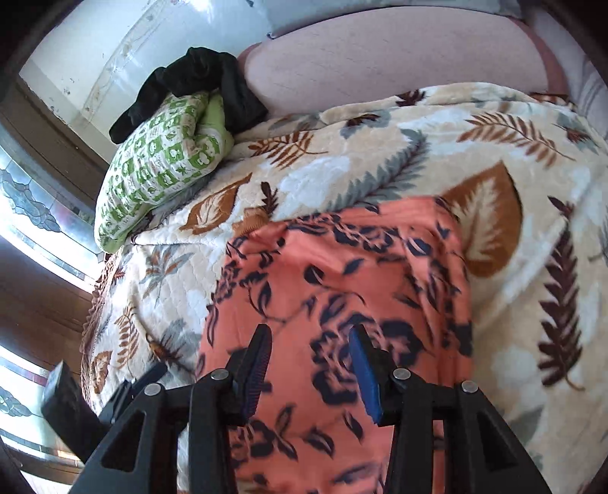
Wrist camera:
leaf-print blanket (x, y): (494,160)
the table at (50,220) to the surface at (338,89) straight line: not in view
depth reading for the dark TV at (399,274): not in frame
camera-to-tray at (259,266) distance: no tray in this image
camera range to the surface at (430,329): 13.3cm
